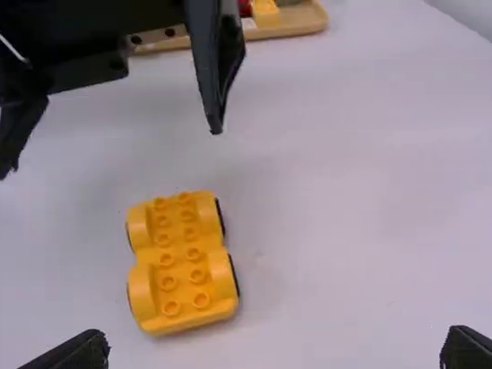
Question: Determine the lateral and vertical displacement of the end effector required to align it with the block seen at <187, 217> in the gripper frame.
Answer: The in-plane displacement from the gripper axis to the block seen at <187, 217> amounts to 2.2 inches to the left and 0.9 inches down.

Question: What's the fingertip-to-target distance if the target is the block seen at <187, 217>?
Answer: The fingertips are 5.7 inches from the block seen at <187, 217>.

